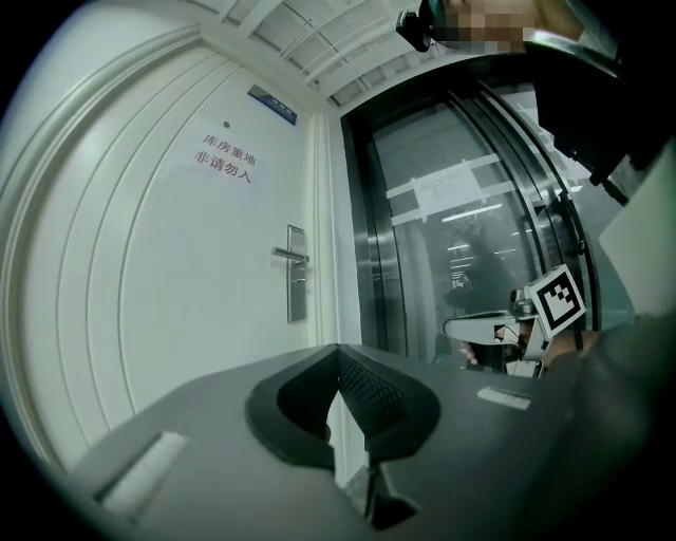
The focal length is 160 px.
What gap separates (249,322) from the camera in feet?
1.238

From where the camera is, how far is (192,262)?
0.289m

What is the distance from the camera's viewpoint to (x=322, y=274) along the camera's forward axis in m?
0.572

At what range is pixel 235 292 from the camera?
36.1 cm

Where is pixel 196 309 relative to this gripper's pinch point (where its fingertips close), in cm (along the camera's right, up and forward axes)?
(-32.0, -3.8, 17.3)

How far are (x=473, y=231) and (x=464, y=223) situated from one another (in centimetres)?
5.9

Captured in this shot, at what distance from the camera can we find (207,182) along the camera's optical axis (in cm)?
32.2

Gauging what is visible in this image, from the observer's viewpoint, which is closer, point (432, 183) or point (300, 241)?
point (300, 241)

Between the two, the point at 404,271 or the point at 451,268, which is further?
the point at 404,271

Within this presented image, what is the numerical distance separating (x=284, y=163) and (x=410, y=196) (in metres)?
0.649

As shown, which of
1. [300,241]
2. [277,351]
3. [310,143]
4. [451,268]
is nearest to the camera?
[277,351]

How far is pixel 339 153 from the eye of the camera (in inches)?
34.32

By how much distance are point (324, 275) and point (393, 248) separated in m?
0.428

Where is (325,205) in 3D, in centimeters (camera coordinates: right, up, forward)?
(-4.4, 26.8, 64.4)

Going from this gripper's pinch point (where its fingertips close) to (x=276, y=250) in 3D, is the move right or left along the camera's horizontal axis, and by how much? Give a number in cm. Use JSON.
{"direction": "left", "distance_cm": 16.7}

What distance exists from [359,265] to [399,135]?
3.031ft

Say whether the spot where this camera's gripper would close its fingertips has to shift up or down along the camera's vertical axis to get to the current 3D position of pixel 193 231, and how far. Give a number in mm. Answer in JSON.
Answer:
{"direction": "up", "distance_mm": 140}

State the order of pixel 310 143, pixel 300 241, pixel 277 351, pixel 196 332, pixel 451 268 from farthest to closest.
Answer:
pixel 310 143 > pixel 451 268 > pixel 300 241 > pixel 277 351 > pixel 196 332

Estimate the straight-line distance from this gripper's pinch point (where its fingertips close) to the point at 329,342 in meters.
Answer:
0.470

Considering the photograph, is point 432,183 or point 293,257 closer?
point 293,257

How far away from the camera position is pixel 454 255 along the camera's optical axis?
24.24 inches

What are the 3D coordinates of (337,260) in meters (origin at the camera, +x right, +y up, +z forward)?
(0.005, 0.032, 0.627)

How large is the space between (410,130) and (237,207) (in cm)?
112.4

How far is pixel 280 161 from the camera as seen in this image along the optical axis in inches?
20.89

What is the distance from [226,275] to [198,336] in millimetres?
161

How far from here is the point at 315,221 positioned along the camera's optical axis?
0.600 meters

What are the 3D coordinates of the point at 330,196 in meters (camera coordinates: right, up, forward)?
(-0.027, 0.323, 0.667)
